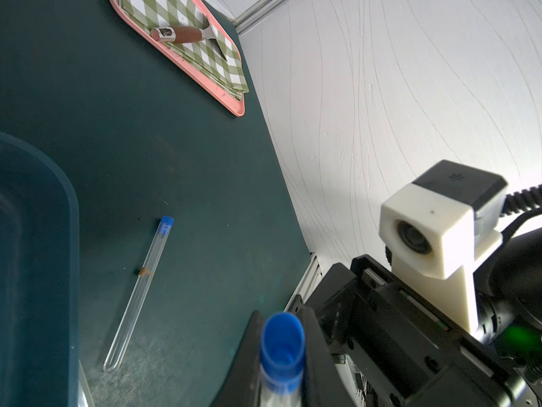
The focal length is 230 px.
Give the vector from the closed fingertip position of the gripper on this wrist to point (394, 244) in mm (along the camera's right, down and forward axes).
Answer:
(58, -28, 16)

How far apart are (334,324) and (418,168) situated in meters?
0.587

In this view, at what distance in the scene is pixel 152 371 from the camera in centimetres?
25.9

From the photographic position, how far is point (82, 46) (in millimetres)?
275

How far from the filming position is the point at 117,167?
0.277 meters

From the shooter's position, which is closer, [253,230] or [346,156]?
[253,230]

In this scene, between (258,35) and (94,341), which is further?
(258,35)

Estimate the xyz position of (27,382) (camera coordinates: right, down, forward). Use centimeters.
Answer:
(-17.2, 11.8, 17.2)

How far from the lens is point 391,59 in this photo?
0.560 meters

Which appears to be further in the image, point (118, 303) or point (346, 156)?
point (346, 156)

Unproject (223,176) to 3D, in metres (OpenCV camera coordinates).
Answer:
(-0.091, -0.049, 0.443)

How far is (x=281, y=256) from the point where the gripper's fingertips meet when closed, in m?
0.473

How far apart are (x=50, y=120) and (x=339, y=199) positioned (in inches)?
24.85

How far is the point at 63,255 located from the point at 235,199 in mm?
302

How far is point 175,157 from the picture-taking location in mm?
355

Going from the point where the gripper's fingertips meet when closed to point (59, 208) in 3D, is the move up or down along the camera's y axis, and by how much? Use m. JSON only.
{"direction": "up", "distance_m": 0.044}

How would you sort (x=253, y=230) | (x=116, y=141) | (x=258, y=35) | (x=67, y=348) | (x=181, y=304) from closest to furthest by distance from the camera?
(x=67, y=348)
(x=116, y=141)
(x=181, y=304)
(x=253, y=230)
(x=258, y=35)

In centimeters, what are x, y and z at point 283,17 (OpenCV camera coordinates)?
(3.7, -50.5, 64.6)

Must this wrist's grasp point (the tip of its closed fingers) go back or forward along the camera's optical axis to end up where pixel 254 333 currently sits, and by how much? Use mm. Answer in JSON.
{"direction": "back", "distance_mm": 21}

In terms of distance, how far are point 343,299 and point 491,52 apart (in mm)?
669

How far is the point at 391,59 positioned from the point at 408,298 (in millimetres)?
626

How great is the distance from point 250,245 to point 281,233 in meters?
0.143

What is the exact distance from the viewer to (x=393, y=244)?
0.370 ft

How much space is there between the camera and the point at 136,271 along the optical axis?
26.9cm

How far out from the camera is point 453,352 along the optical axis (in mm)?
109

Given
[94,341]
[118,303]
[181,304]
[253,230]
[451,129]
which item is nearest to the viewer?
[94,341]

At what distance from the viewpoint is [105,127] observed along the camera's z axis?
27.6cm
